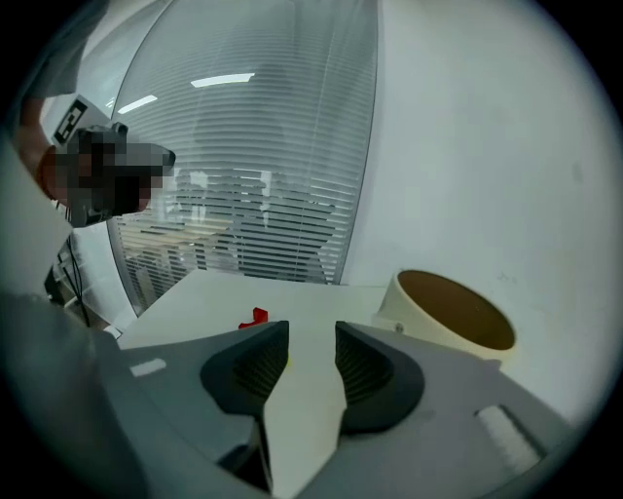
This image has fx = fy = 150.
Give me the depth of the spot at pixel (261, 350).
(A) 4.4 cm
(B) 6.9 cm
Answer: (B) 6.9 cm
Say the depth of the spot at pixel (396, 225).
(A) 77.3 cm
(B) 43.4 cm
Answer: (B) 43.4 cm
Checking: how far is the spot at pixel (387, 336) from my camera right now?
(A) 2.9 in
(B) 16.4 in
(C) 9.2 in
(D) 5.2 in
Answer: (A) 2.9 in
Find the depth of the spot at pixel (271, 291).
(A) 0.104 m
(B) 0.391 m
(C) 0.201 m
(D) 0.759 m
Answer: (B) 0.391 m
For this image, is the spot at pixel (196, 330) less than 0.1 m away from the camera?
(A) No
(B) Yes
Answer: (A) No
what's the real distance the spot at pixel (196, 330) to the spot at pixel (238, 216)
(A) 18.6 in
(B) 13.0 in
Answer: (B) 13.0 in
